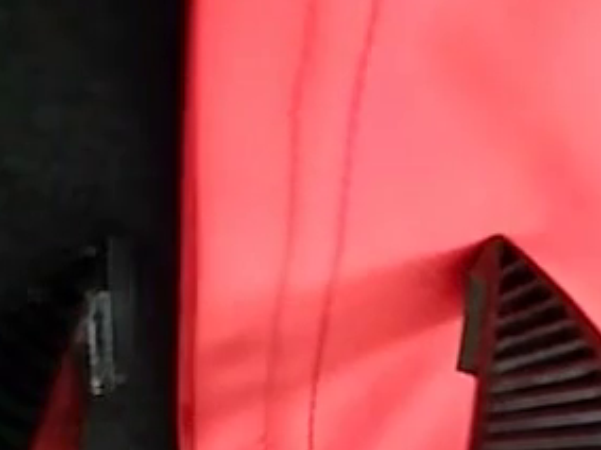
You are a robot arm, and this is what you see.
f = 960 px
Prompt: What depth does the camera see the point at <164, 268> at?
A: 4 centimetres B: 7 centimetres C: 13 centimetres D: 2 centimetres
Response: C

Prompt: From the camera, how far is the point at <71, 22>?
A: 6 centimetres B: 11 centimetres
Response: B

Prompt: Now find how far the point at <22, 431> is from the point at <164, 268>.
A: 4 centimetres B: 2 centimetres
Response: A

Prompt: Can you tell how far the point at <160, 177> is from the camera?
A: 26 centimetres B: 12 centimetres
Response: B

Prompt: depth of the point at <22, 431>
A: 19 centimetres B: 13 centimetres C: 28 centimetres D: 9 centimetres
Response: D

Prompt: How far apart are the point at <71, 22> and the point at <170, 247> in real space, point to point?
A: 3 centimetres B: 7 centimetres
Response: A

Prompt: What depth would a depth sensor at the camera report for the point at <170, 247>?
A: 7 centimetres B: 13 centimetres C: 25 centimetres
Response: B

